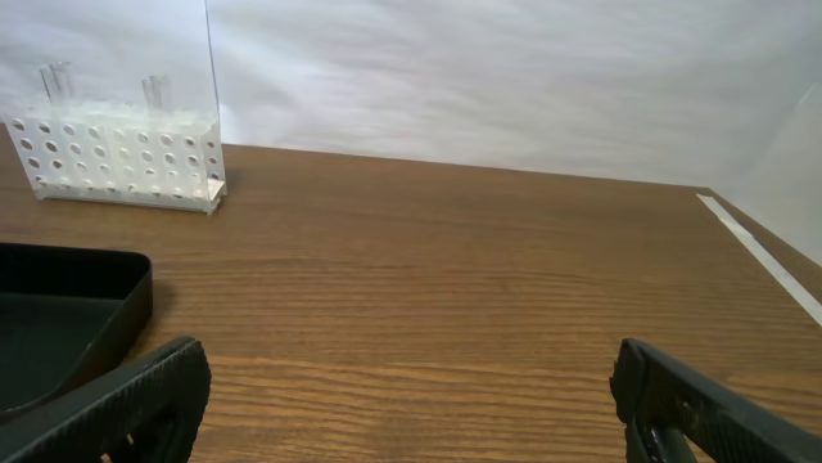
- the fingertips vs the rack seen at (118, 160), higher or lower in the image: lower
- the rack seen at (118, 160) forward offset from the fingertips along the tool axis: 302 millimeters
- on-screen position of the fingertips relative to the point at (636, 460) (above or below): above
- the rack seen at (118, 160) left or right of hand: left
